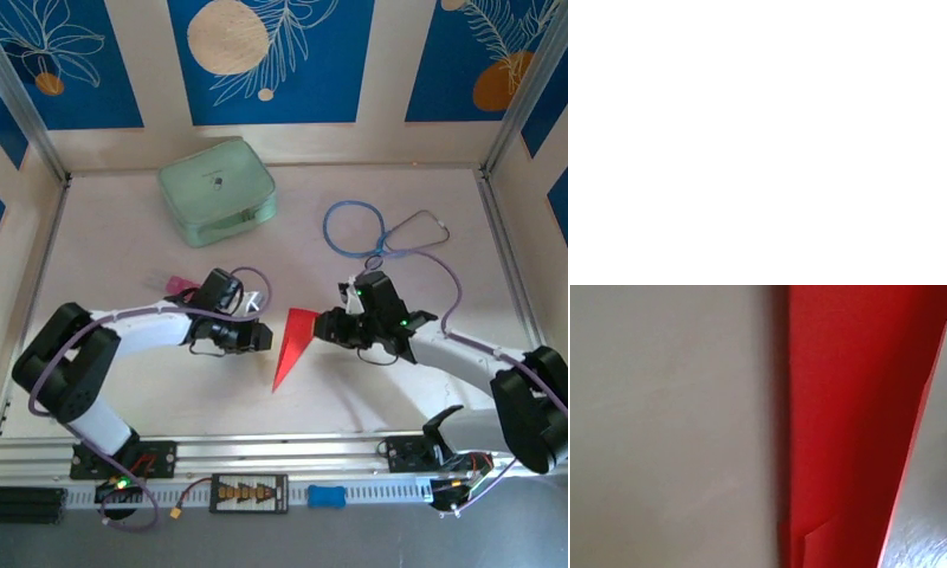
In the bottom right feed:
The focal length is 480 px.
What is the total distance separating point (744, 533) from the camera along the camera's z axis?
11.8 cm

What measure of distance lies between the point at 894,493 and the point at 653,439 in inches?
3.42

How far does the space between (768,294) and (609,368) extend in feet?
0.137

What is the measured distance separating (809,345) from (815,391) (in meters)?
0.012

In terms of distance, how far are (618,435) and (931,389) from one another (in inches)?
4.35

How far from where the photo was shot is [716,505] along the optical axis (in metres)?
0.111

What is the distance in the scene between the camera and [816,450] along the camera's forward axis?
0.417 ft

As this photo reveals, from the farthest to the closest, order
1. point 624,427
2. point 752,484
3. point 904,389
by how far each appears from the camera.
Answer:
1. point 904,389
2. point 752,484
3. point 624,427

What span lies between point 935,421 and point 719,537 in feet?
0.308

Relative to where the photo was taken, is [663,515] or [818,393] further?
[818,393]

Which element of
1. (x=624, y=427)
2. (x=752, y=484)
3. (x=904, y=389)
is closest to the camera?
(x=624, y=427)

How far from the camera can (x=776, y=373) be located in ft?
0.384

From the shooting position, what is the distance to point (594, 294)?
3.46 inches

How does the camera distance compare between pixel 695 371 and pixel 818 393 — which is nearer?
pixel 695 371

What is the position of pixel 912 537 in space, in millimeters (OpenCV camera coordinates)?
(57, 41, 169)

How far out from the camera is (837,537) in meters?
0.138

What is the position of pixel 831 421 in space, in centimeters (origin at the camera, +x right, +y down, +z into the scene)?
(2.0, -0.1, 12.9)

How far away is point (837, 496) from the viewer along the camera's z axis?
0.135 metres

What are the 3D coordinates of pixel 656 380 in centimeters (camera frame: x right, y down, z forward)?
(-2.1, -0.9, 9.8)

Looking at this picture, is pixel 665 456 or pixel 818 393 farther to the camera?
pixel 818 393

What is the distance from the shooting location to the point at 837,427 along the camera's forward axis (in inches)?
5.16

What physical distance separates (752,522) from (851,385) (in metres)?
0.047

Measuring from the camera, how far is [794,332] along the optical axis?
11.7 cm
